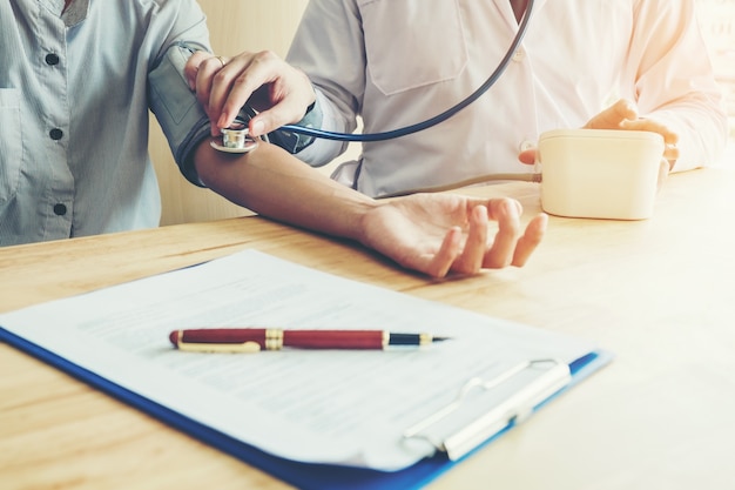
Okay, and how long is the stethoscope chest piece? 3.8 cm
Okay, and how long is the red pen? 15.2 cm
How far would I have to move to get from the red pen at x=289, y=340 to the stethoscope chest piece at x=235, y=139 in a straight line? 31.7 cm
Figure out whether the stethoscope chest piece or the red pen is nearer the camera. the red pen
